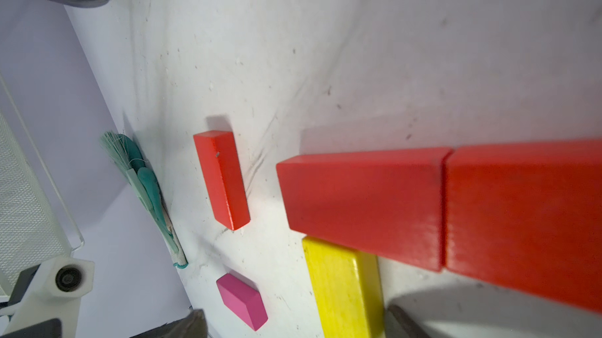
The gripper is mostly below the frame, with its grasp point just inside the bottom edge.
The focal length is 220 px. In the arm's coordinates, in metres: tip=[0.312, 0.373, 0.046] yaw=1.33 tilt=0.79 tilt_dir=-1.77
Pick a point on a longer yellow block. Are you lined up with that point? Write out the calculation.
Longer yellow block: at (343, 269)
Going straight down, the gripper lands at: (319, 296)
Offset right in the picture ≈ 0.011 m
Offset up in the picture ≈ 0.023 m
Picture right, in the arm's axes = (cos(yaw), sin(yaw)) = (cos(1.33), sin(1.33)) = (0.238, 0.971)
Picture up, in the arm's axes = (-sin(yaw), cos(yaw)) = (-0.971, 0.238)
Move = offset right × picture right + offset up × picture up = 0.011 × (0.238, 0.971) + 0.023 × (-0.971, 0.238) = (-0.020, 0.016) m
Target = tip + move = (0.312, 0.373) + (-0.020, 0.016) = (0.292, 0.389) m
Length of the move = √((-0.020)² + 0.016²) = 0.026 m
Lined up (within 0.02 m)? 0.026 ≥ 0.02, so no
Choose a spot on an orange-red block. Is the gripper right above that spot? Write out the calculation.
Orange-red block: at (215, 144)
Going straight down, the gripper lands at: (319, 296)
Offset right in the picture ≈ -0.081 m
Offset up in the picture ≈ 0.051 m
Picture right, in the arm's axes = (cos(yaw), sin(yaw)) = (cos(1.33), sin(1.33)) = (0.238, 0.971)
Picture up, in the arm's axes = (-sin(yaw), cos(yaw)) = (-0.971, 0.238)
Move = offset right × picture right + offset up × picture up = -0.081 × (0.238, 0.971) + 0.051 × (-0.971, 0.238) = (-0.069, -0.067) m
Target = tip + move = (0.312, 0.373) + (-0.069, -0.067) = (0.243, 0.306) m
Length of the move = √((-0.069)² + (-0.067)²) = 0.096 m
Lined up (within 0.02 m)? 0.096 ≥ 0.02, so no
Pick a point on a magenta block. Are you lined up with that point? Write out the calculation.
Magenta block: at (242, 298)
Going straight down, the gripper lands at: (319, 296)
Offset right in the picture ≈ -0.081 m
Offset up in the picture ≈ -0.078 m
Picture right, in the arm's axes = (cos(yaw), sin(yaw)) = (cos(1.33), sin(1.33)) = (0.238, 0.971)
Picture up, in the arm's axes = (-sin(yaw), cos(yaw)) = (-0.971, 0.238)
Move = offset right × picture right + offset up × picture up = -0.081 × (0.238, 0.971) + (-0.078) × (-0.971, 0.238) = (0.056, -0.097) m
Target = tip + move = (0.312, 0.373) + (0.056, -0.097) = (0.368, 0.276) m
Length of the move = √(0.056² + (-0.097)²) = 0.112 m
Lined up (within 0.02 m)? 0.112 ≥ 0.02, so no
